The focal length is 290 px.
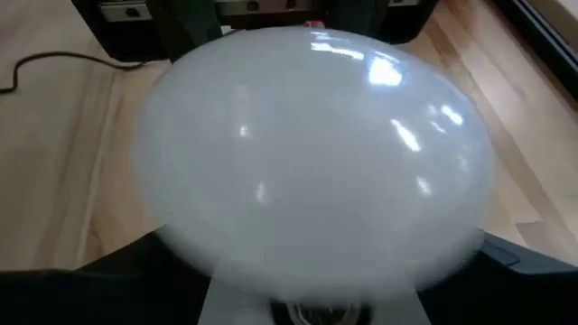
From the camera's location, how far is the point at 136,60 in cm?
16.9

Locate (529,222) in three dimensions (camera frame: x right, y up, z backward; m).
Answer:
(0.220, -0.054, -0.263)

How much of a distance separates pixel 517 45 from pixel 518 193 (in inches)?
9.41

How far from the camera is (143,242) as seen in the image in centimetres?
7.1

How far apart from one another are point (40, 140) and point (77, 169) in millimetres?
59

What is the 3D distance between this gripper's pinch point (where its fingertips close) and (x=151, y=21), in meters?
0.133

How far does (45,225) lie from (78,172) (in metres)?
0.052

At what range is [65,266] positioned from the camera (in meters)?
0.233

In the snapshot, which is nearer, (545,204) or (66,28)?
(545,204)

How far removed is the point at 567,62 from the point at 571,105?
60 mm

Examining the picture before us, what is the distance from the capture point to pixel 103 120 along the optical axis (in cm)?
30.9

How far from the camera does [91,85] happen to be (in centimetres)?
33.4

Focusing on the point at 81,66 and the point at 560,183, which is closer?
the point at 560,183

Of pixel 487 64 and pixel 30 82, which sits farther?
pixel 487 64

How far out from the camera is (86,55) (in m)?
0.359

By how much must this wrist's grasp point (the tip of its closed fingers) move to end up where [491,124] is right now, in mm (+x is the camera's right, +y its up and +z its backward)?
(215, 61, -212)

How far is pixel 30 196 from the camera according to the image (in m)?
0.262

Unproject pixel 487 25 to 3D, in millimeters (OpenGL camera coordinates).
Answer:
(286, 196, -414)

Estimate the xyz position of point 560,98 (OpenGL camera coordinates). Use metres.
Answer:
(0.324, 0.076, -0.345)

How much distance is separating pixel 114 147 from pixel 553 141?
1.506 feet

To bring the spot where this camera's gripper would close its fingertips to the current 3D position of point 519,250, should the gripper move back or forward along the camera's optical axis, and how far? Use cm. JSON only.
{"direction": "back", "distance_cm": 4.2}

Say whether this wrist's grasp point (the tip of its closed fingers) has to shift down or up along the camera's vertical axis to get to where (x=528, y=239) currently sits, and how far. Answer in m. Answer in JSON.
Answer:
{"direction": "down", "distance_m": 0.049}

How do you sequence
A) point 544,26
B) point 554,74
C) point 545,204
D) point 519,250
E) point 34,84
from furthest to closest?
1. point 544,26
2. point 554,74
3. point 34,84
4. point 545,204
5. point 519,250

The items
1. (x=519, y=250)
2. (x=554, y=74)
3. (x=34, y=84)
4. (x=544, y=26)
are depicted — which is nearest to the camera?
(x=519, y=250)

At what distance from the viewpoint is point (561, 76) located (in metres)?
0.359

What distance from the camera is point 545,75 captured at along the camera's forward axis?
0.364 meters

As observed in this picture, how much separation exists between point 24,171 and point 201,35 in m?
0.265
